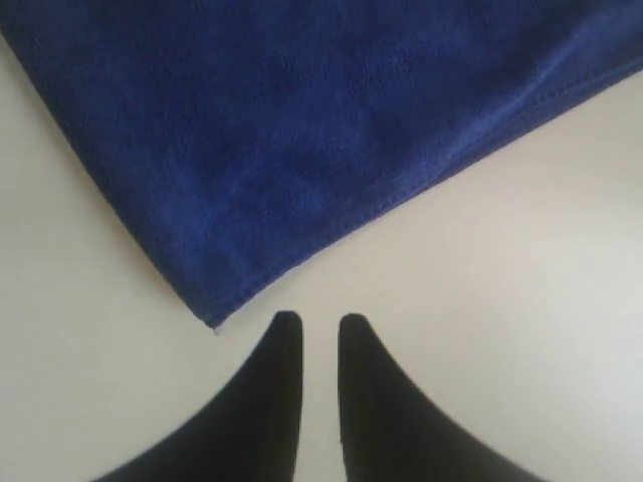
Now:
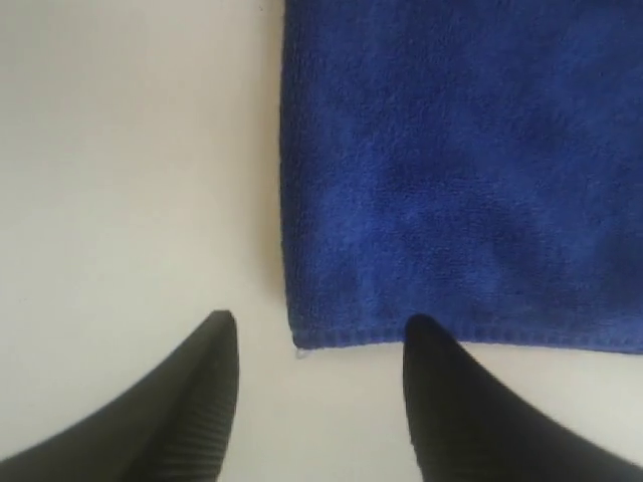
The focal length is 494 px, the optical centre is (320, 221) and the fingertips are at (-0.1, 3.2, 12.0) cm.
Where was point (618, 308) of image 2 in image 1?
[399, 165]
